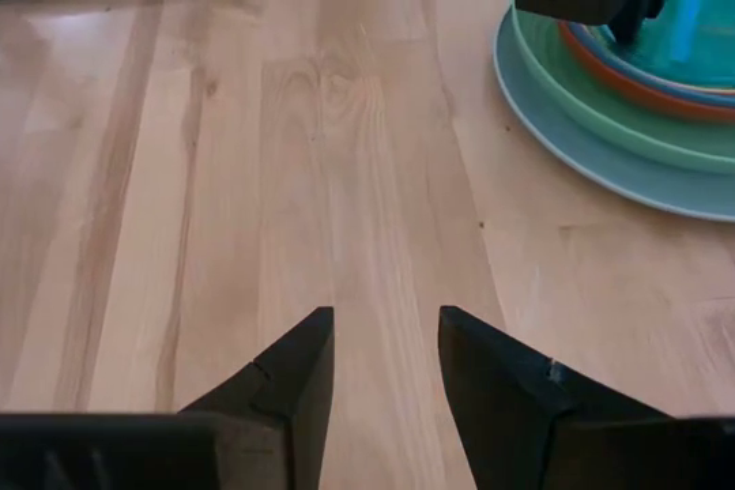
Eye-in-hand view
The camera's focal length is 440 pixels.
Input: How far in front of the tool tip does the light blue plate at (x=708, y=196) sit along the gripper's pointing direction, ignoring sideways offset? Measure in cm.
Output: about 15.5 centimetres
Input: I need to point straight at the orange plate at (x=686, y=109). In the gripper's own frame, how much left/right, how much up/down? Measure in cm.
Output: 19.5 centimetres right, 4.2 centimetres up
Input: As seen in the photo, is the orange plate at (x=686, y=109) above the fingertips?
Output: yes
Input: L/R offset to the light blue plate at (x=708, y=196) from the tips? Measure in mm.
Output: 204 millimetres right
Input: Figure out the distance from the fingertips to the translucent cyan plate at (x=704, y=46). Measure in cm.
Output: about 33.3 centimetres
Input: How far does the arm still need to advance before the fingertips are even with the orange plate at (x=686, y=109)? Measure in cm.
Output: about 17.8 centimetres
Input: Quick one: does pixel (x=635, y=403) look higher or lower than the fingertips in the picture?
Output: lower
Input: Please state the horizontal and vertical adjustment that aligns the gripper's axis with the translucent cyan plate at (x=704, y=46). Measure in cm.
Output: 23.1 centimetres right, 8.0 centimetres up
